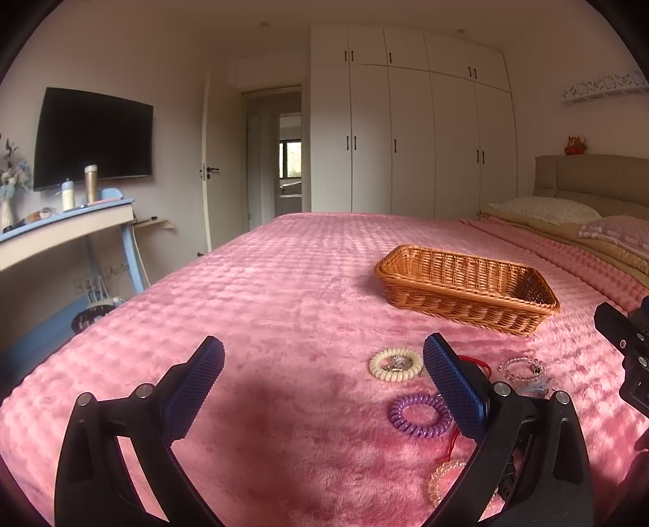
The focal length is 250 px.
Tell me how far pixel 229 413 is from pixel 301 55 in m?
3.148

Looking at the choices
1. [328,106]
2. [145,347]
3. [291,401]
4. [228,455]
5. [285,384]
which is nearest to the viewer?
[228,455]

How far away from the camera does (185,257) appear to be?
190.4cm

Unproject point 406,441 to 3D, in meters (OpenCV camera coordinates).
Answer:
(0.062, 0.132, 0.149)

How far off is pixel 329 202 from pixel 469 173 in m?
1.356

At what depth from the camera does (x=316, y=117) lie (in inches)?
74.99

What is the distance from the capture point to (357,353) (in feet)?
0.863

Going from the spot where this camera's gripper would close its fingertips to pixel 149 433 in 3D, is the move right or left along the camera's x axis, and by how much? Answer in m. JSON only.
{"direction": "left", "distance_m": 0.046}

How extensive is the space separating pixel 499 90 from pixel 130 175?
10.747 feet

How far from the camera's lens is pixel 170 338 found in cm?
26.6

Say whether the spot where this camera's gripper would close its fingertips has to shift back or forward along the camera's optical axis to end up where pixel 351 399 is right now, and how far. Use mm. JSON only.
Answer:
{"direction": "forward", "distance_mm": 67}

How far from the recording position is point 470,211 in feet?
6.630

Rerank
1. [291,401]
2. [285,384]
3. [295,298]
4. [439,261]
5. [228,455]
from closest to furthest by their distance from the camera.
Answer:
[228,455] < [291,401] < [285,384] < [295,298] < [439,261]

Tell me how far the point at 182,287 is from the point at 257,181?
12.264ft

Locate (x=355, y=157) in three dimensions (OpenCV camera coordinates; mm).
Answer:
(264, -957, 1996)

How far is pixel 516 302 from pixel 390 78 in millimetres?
2321

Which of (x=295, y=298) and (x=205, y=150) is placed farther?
(x=205, y=150)

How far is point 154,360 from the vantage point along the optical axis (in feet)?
0.730

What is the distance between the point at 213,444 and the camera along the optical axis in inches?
5.54

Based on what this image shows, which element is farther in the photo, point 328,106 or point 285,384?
point 328,106

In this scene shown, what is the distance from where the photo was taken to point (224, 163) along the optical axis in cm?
231.2

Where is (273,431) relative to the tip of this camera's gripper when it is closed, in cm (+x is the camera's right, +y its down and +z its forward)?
(-3.9, 9.2, 3.1)

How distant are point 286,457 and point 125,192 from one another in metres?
1.789

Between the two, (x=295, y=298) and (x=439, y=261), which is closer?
(x=295, y=298)

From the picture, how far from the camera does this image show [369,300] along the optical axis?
38.7 cm

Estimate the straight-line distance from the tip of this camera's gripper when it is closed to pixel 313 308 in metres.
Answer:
0.230

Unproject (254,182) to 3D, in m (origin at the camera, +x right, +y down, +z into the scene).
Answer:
(-1.133, -1.390, 3.774)
